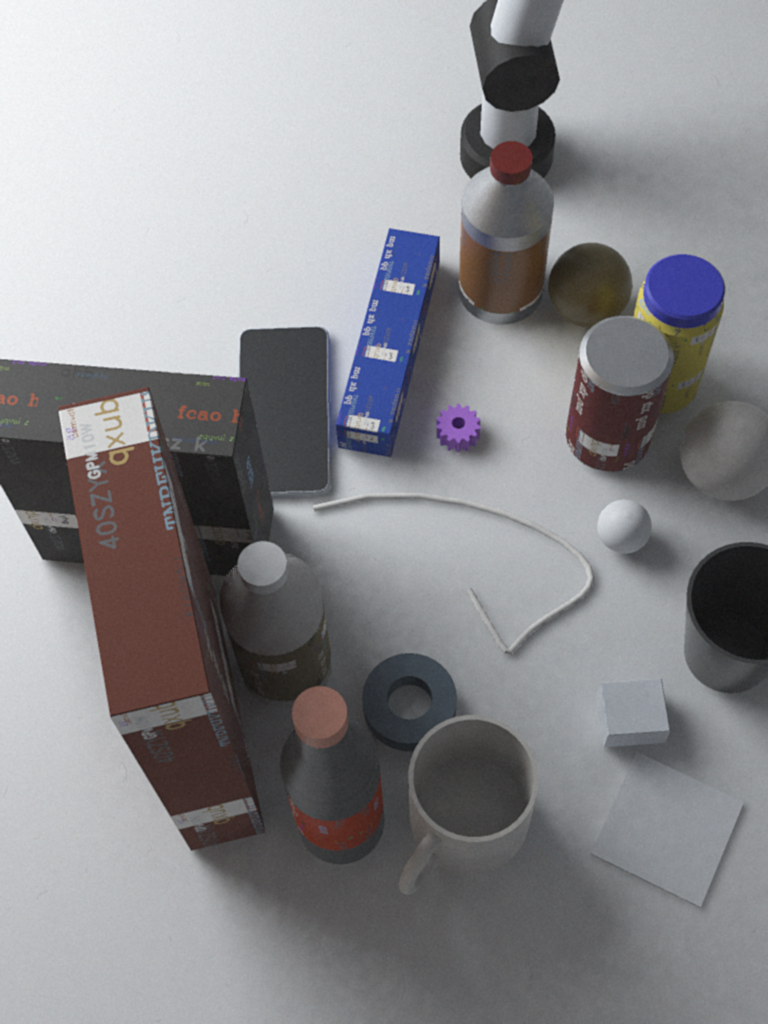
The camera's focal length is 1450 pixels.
[request] Find the depth of the can at <618, 392>.
[reply] 100.9 cm
[request] Please report the distance between the lens and the mug at <468, 798>.
[reply] 100.0 cm
[request] What distance is the ball at <590, 284> from the camera at?
[reply] 112.0 cm
[request] More than 50 cm between the camera and the spot at pixel <716, 825>? Yes or no?
[reply] yes
[request] Estimate the real-world distance between the block at <632, 712> and the ball at <590, 284>.
[reply] 33.6 cm
